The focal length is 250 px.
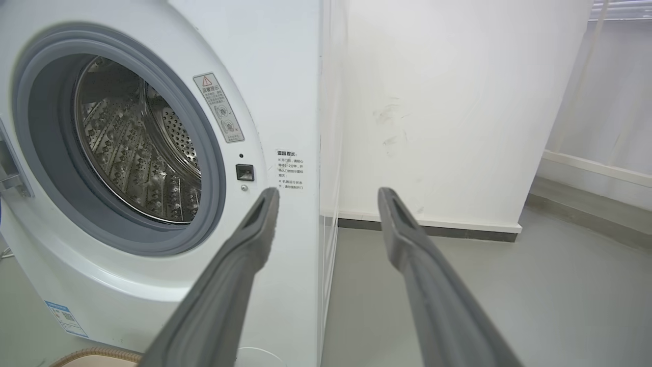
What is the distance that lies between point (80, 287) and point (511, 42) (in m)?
1.205

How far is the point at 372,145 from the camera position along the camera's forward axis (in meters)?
0.896

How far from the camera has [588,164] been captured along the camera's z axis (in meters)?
1.178

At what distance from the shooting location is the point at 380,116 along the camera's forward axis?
850 millimetres

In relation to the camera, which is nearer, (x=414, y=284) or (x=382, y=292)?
(x=414, y=284)

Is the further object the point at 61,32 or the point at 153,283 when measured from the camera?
the point at 153,283

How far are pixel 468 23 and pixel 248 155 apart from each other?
2.499ft

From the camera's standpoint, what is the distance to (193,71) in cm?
28.3

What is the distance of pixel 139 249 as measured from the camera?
0.419 m

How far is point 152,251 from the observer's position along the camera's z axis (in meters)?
0.416

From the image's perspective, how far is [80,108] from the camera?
432 millimetres

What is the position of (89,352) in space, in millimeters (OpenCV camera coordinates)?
(-419, 307, 420)

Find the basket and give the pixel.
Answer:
(96, 357)

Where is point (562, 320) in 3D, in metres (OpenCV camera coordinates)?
(0.645, 0.382, 0.644)

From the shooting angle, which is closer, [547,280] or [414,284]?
[414,284]

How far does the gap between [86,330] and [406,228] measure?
31.31 inches

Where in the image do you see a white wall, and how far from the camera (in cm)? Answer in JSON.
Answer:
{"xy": [458, 102], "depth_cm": 79.6}

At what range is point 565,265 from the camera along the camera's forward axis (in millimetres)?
835

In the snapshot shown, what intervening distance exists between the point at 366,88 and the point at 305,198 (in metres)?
0.623

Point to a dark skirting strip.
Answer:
(432, 230)
